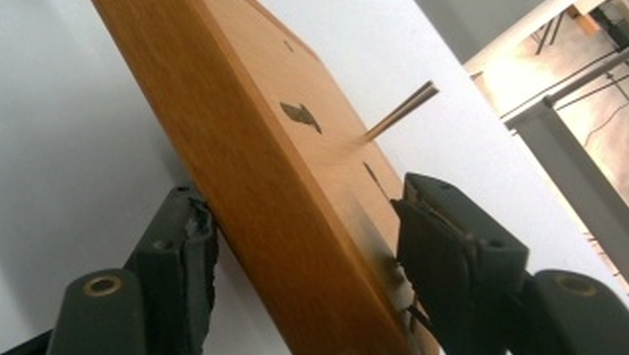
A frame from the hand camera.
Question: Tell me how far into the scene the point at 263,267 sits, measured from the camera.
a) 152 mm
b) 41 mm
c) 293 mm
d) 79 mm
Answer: d) 79 mm

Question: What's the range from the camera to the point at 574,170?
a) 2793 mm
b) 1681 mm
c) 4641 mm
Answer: b) 1681 mm

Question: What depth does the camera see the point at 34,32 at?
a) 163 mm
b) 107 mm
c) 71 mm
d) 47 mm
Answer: a) 163 mm

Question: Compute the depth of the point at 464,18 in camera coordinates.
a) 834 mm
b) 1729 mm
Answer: b) 1729 mm

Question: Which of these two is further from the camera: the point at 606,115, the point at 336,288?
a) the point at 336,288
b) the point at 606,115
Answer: b) the point at 606,115

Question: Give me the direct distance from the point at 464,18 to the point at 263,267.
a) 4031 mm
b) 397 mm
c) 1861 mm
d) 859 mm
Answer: c) 1861 mm

